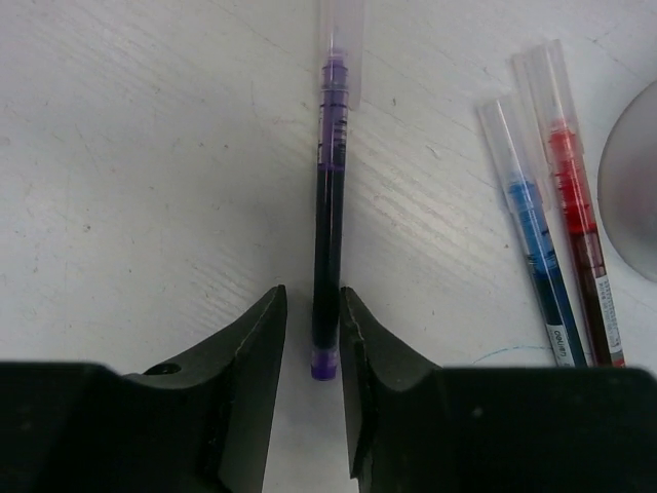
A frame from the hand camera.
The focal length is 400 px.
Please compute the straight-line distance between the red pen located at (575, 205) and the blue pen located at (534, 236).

~0.018 m

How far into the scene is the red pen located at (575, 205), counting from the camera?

Estimated at 0.142 m.

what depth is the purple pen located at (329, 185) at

Maybe 0.138 m.

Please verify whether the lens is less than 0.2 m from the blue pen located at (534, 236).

Yes

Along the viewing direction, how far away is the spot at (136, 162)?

The camera is 0.142 m from the spot at (136, 162).

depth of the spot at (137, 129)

About 0.140 m.

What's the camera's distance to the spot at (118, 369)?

The spot at (118, 369) sits about 0.152 m away.

